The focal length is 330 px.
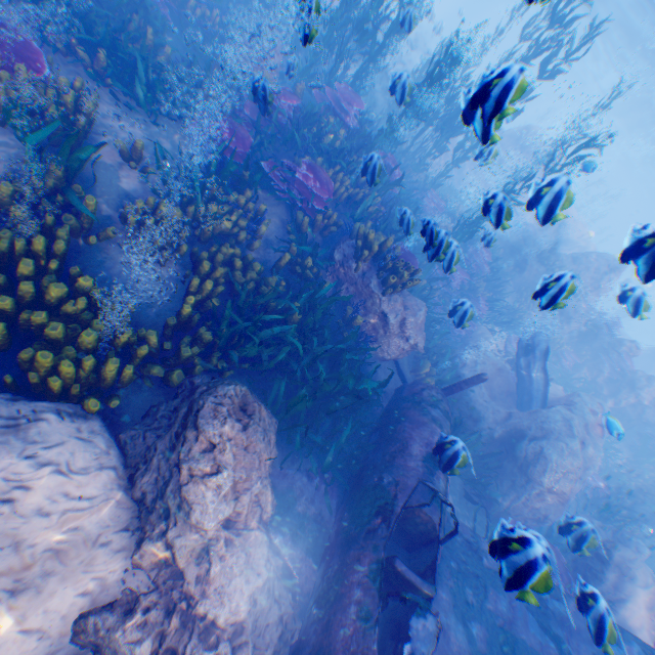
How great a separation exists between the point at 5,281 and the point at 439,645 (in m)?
7.14

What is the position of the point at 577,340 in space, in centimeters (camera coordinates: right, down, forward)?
(1185, 61, 1552)

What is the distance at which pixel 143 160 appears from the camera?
612 cm

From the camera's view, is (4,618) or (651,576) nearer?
(4,618)

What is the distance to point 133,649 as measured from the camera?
2537mm

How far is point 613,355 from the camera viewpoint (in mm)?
14570

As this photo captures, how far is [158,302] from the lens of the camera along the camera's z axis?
4996 millimetres

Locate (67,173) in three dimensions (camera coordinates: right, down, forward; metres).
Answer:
(-3.74, -2.21, 4.70)

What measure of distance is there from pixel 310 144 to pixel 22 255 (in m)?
6.85

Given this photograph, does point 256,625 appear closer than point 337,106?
Yes

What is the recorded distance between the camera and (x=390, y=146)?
38.0ft

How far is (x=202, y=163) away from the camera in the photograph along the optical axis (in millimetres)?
7105

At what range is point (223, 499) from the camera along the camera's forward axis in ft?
10.0

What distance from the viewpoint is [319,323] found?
6793 millimetres

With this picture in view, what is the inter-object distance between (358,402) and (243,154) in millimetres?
5853

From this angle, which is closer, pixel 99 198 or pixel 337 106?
pixel 99 198

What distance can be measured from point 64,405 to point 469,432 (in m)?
8.27

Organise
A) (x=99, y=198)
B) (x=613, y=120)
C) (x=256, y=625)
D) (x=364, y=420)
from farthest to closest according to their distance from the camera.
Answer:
(x=613, y=120) → (x=364, y=420) → (x=99, y=198) → (x=256, y=625)

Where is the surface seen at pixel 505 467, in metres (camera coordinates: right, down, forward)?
(4.61, 3.63, 8.50)

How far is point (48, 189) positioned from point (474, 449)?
976 centimetres

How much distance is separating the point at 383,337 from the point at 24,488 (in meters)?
6.28

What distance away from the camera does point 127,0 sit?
7090mm

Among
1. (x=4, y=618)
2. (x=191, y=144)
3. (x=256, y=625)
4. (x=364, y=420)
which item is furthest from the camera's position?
(x=191, y=144)
